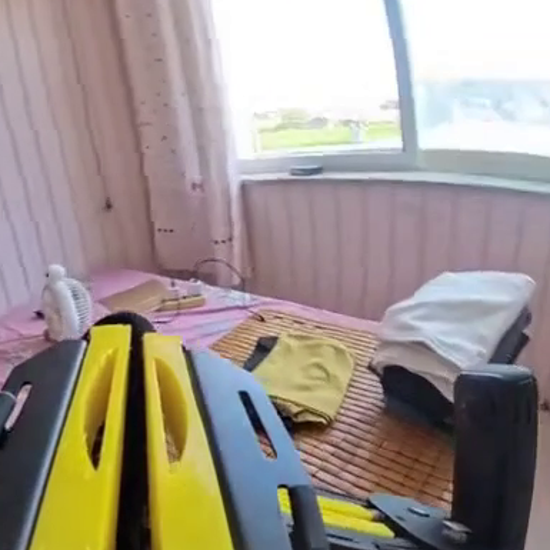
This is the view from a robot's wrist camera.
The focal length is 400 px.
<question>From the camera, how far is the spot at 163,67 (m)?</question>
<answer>It's about 2.456 m away.</answer>
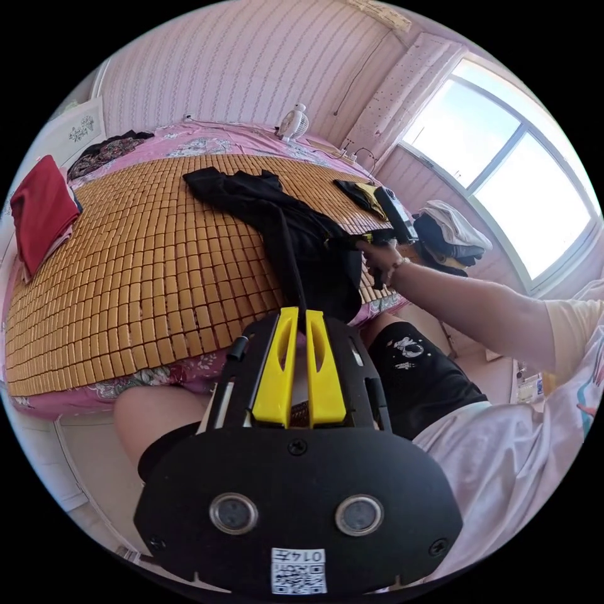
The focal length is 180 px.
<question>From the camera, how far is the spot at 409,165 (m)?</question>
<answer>It's about 1.487 m away.</answer>
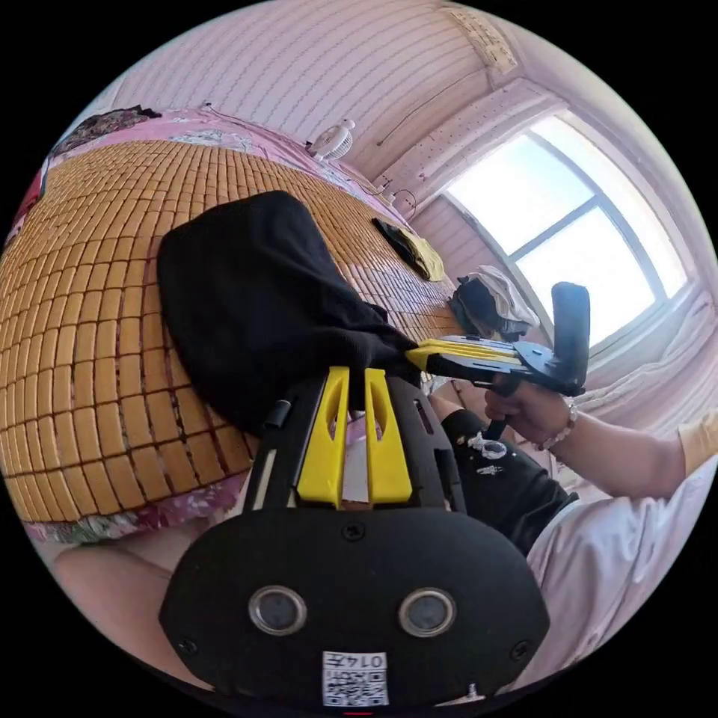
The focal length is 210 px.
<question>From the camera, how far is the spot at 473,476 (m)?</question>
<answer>It's about 0.320 m away.</answer>
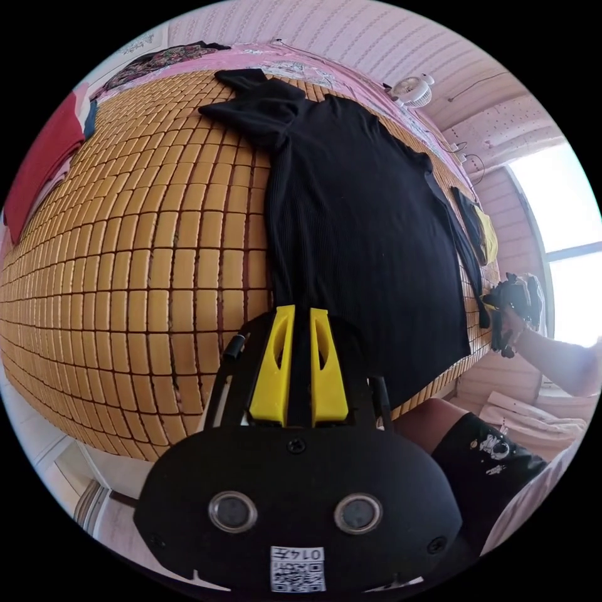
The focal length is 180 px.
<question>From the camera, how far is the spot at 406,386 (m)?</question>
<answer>It's about 0.284 m away.</answer>
